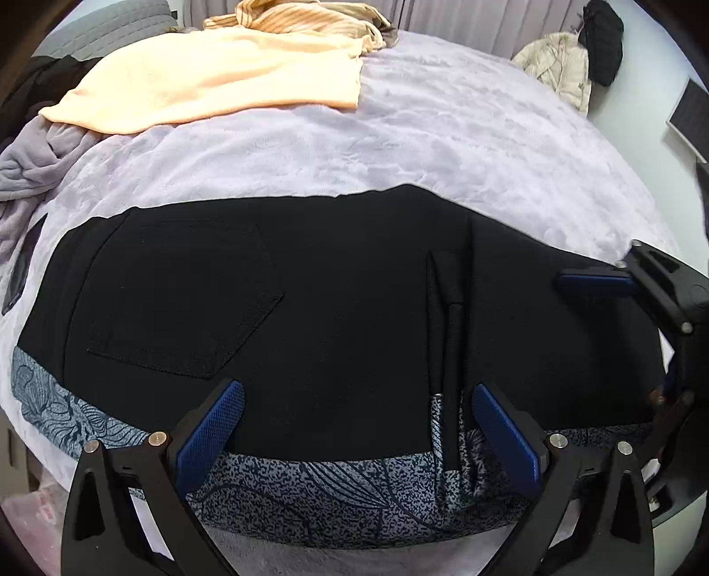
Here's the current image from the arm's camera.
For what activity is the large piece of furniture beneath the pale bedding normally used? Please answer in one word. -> Sleeping
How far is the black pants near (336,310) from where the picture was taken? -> 5.1in or so.
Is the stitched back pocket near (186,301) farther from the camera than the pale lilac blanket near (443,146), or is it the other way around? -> The pale lilac blanket is the more distant one.
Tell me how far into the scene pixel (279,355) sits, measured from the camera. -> Estimated at 4.7in.
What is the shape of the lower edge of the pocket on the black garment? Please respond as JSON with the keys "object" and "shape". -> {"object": "pocket lower edge", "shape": "pointed"}
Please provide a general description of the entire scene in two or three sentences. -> A black garment with a patterned blue-grey band along its near edge is spread out on a bed covered in pale, greyish-lilac bedding. Black gripper jaws with blue pads extend into the foreground, and a light orange cloth lies towards the back of the bed. Grey curtains and hanging jackets are visible in the background.
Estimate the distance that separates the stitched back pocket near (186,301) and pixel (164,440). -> They're about 3.1in apart.
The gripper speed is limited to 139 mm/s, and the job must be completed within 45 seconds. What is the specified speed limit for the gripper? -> The gripper speed is limited to 139 mm/s.
